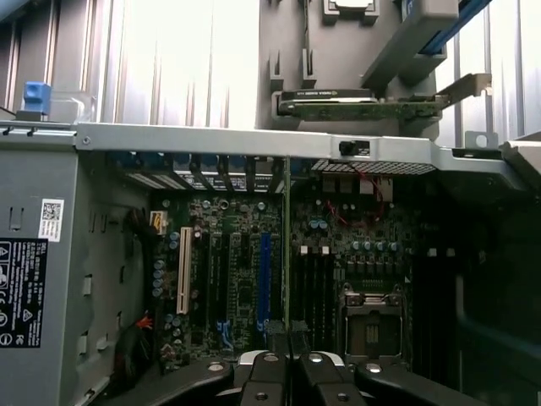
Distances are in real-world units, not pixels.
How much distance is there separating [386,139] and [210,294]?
9.08 inches

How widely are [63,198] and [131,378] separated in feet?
0.52

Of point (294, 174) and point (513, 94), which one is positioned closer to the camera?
point (294, 174)

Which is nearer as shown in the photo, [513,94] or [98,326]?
[98,326]

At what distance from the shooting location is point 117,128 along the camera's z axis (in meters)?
0.20

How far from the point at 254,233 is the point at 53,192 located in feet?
0.64

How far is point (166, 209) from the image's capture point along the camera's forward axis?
13.77 inches

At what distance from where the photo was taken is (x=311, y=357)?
10.2cm

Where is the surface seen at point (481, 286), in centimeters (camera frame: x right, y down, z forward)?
(20.7, 7.8, 32.2)

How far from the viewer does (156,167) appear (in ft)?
0.80

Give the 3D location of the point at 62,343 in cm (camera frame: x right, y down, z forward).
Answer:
(-12.4, 8.2, 19.7)

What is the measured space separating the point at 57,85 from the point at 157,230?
0.695 ft

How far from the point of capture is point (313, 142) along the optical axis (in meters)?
0.21

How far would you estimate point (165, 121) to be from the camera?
375 millimetres

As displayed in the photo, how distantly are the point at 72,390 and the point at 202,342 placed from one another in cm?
14.4

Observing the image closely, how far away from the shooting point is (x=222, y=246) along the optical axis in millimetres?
348

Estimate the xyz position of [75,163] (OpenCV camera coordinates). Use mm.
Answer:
(-121, -27, 205)

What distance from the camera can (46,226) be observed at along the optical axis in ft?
0.66

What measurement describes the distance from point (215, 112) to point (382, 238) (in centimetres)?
23.2

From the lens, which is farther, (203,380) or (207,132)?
(207,132)

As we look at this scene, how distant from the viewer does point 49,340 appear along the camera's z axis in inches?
7.72

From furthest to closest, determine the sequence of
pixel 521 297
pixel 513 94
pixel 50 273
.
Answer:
pixel 513 94 → pixel 521 297 → pixel 50 273

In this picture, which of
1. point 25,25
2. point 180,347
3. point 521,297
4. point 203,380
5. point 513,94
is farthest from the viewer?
point 513,94
